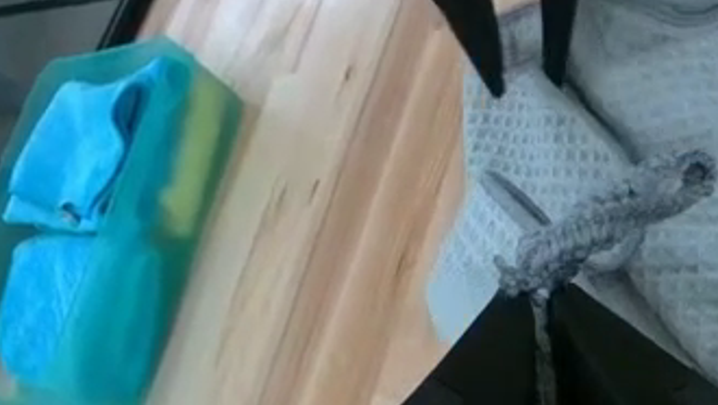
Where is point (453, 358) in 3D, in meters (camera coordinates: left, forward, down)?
(-0.011, 0.079, 0.017)

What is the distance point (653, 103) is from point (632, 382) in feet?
0.745

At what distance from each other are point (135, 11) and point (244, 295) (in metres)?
0.356

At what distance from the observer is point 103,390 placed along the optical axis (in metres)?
0.446

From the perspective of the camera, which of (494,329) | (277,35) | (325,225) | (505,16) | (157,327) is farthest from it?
(277,35)

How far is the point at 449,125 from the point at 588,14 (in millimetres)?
103

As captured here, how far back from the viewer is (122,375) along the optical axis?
17.83 inches

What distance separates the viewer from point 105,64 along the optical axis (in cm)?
52.5

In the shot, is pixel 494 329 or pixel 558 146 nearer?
pixel 494 329

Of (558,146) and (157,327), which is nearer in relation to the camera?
(558,146)

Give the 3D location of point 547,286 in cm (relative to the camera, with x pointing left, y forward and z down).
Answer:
(-2.7, 10.0, 1.2)

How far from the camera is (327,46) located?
474 millimetres

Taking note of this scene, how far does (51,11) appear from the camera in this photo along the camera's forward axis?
3.386 m

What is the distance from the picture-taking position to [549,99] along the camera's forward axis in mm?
276

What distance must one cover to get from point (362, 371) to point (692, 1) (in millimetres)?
228

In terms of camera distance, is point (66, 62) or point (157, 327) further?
point (66, 62)

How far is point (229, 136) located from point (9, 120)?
121.20 inches

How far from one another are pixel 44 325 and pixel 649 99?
1.354ft

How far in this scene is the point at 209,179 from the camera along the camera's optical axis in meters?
0.494

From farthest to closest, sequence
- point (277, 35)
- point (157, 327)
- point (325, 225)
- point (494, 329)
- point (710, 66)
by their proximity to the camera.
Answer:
1. point (277, 35)
2. point (157, 327)
3. point (325, 225)
4. point (710, 66)
5. point (494, 329)

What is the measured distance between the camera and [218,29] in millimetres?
579

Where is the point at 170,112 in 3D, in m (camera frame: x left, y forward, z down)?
(0.118, 0.475, -0.058)

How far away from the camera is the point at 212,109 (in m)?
0.493
